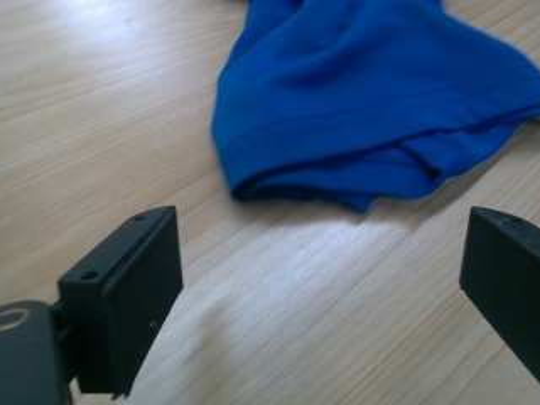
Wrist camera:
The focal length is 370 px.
If I'm looking through this camera, how far away is the point at (216, 220) in metres? Round it.
0.15
Distance of the point at (216, 220) relative to the point at (390, 355) in metres? Round it.
0.08
For this image, determine the depth of the point at (338, 267). Measure in metres. Round it.
0.14
Let me know whether the point at (306, 225) is farther from the camera than 0.3 m. Answer yes or no.
no
Please tell me the depth of the point at (493, 112) as seen from the camera. Measure in metres. Round it.
0.15
From the camera's viewpoint, is the point at (340, 377) closer in than the point at (230, 113)? Answer yes or no.
yes
what is distance of the point at (390, 355) to the camera
Measure in metres. Round it.
0.12
